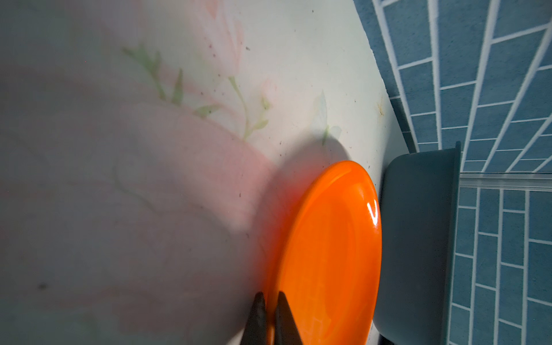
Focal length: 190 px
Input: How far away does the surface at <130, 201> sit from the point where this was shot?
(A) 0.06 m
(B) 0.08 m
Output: A
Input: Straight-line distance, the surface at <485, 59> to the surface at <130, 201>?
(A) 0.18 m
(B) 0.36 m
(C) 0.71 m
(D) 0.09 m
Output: B
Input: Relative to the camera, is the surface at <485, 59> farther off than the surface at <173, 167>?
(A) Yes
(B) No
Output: A
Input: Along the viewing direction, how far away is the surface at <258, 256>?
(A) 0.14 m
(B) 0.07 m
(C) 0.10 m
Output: C
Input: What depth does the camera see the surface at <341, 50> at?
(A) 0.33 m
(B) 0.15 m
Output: B
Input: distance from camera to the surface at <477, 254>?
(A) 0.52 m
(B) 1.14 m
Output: A
